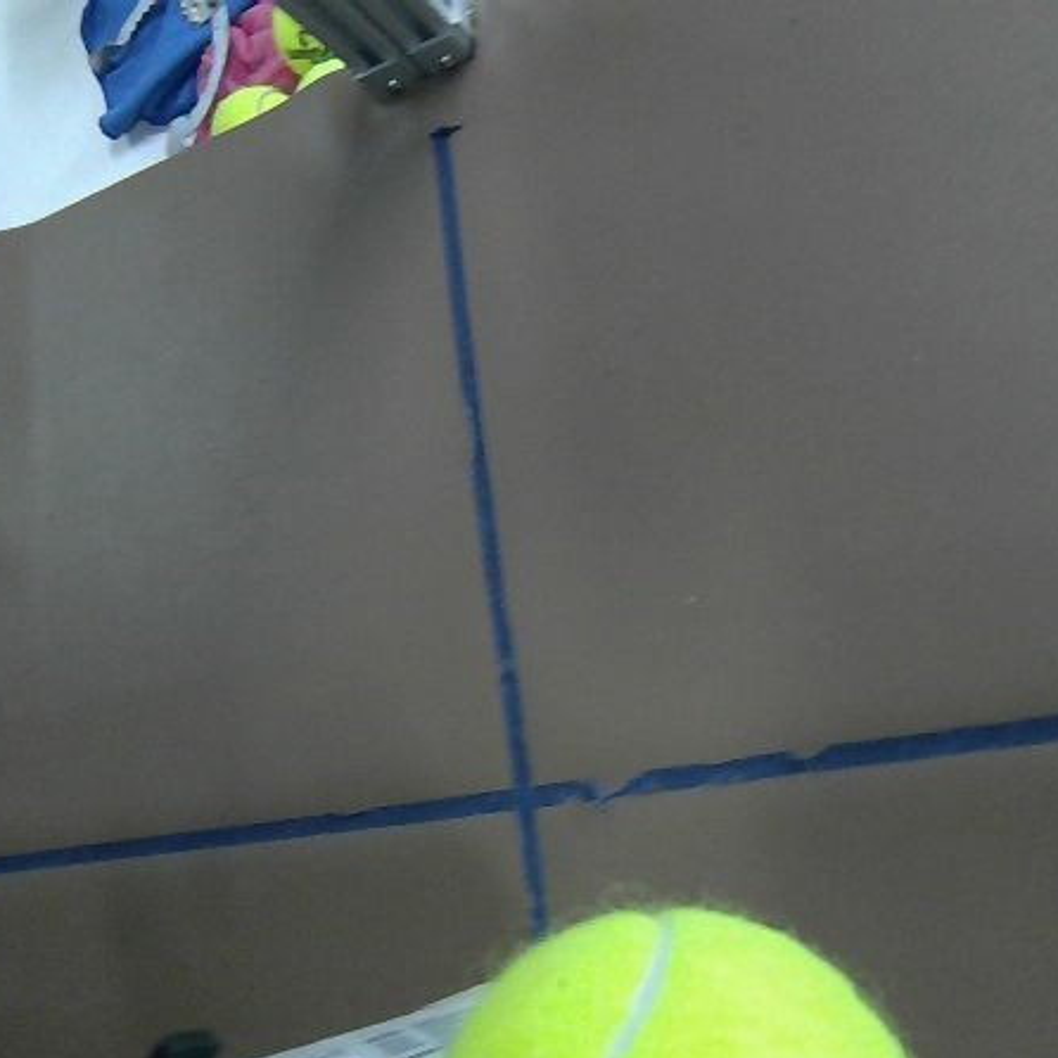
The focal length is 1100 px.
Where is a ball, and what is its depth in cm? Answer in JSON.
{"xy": [674, 1021], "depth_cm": 12.6}
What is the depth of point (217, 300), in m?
0.623
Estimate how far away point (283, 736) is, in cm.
55.9
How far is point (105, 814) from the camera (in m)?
0.606
